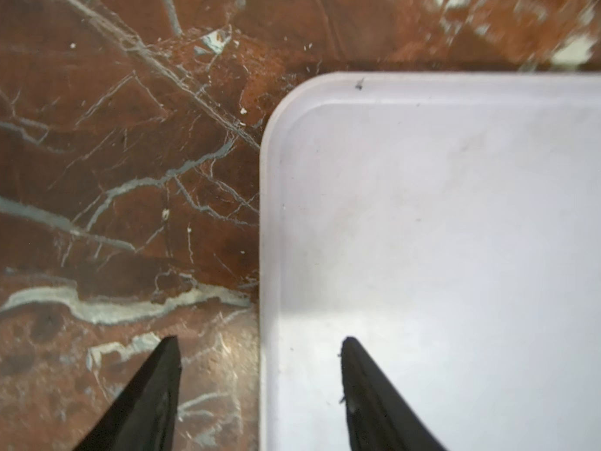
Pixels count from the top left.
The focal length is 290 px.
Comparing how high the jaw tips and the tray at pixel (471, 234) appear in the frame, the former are lower.
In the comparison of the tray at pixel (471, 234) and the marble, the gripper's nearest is the tray.
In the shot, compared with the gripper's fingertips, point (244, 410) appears lower.
